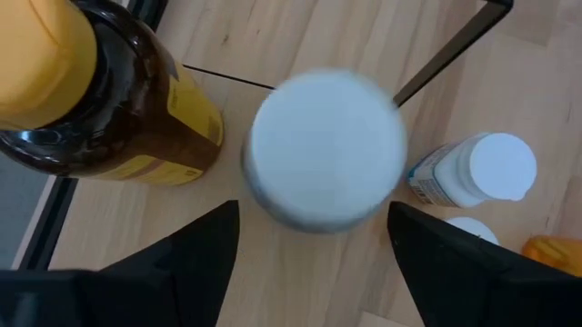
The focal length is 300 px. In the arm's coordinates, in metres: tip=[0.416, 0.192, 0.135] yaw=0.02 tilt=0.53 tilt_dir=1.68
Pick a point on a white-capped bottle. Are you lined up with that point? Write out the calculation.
White-capped bottle: at (327, 149)
Going straight down, the gripper lands at: (320, 217)
Offset right in the picture ≈ 0.001 m
Offset up in the picture ≈ 0.021 m
Picture right, in the arm's axes = (cos(yaw), sin(yaw)) = (cos(0.02), sin(0.02)) = (1.000, 0.020)
Picture up, in the arm's axes = (-sin(yaw), cos(yaw)) = (-0.020, 1.000)
Move = offset right * picture right + offset up * picture up = 0.001 * (1.000, 0.020) + 0.021 * (-0.020, 1.000) = (0.001, 0.021) m
New position = tip + move = (0.416, 0.192) + (0.001, 0.021) = (0.417, 0.213) m
Distance to move = sqrt(0.001^2 + 0.021^2) = 0.021 m
Lined up (within 0.02 m)? 0.021 >= 0.02, so no
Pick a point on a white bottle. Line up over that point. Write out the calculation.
White bottle: at (472, 173)
Going straight down, the gripper lands at: (320, 217)
Offset right in the picture ≈ 0.090 m
Offset up in the picture ≈ 0.025 m
Picture right, in the arm's axes = (cos(yaw), sin(yaw)) = (cos(0.02), sin(0.02)) = (1.000, 0.020)
Picture up, in the arm's axes = (-sin(yaw), cos(yaw)) = (-0.020, 1.000)
Move = offset right * picture right + offset up * picture up = 0.090 * (1.000, 0.020) + 0.025 * (-0.020, 1.000) = (0.089, 0.027) m
New position = tip + move = (0.416, 0.192) + (0.089, 0.027) = (0.505, 0.219) m
Distance to move = sqrt(0.089^2 + 0.027^2) = 0.093 m
Already lined up (within 0.02 m)? 0.093 >= 0.02, so no
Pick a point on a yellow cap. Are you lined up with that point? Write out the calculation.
Yellow cap: at (44, 62)
Going straight down, the gripper lands at: (320, 217)
Offset right in the picture ≈ -0.074 m
Offset up in the picture ≈ 0.040 m
Picture right, in the arm's axes = (cos(yaw), sin(yaw)) = (cos(0.02), sin(0.02)) = (1.000, 0.020)
Picture up, in the arm's axes = (-sin(yaw), cos(yaw)) = (-0.020, 1.000)
Move = offset right * picture right + offset up * picture up = -0.074 * (1.000, 0.020) + 0.040 * (-0.020, 1.000) = (-0.075, 0.039) m
New position = tip + move = (0.416, 0.192) + (-0.075, 0.039) = (0.341, 0.231) m
Distance to move = sqrt((-0.075)^2 + 0.039^2) = 0.085 m
Lined up (within 0.02 m)? 0.085 >= 0.02, so no
